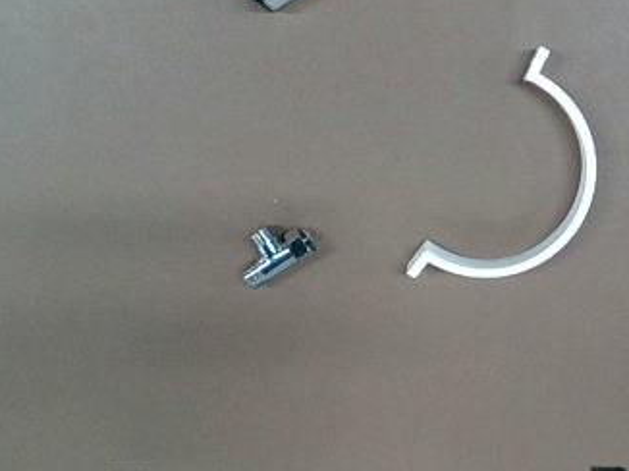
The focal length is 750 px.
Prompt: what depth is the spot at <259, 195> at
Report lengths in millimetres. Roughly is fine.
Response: In this image, the depth of the spot at <259, 195> is roughly 584 mm.

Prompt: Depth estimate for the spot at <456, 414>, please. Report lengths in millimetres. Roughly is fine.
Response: The spot at <456, 414> has a depth from the camera of 594 mm.

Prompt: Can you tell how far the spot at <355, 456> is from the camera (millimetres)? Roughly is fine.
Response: The distance from the camera to the spot at <355, 456> is 615 mm.

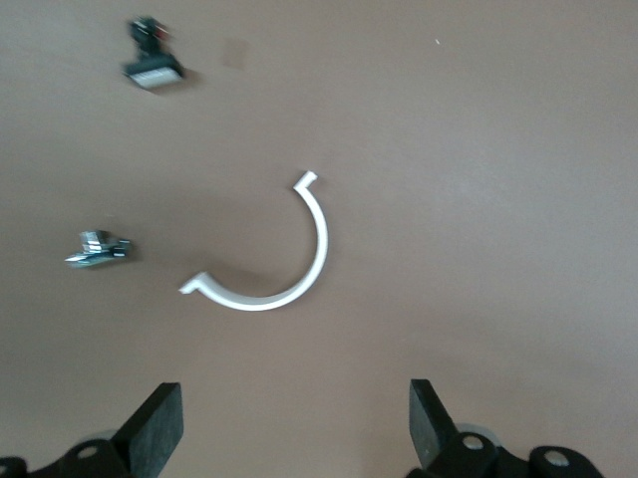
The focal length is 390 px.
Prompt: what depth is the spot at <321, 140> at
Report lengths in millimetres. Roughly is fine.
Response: In this image, the depth of the spot at <321, 140> is roughly 422 mm.

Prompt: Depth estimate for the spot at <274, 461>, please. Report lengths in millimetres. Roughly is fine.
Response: The spot at <274, 461> has a depth from the camera of 490 mm.

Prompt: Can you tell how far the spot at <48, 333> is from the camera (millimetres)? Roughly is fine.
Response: The distance from the camera to the spot at <48, 333> is 447 mm.

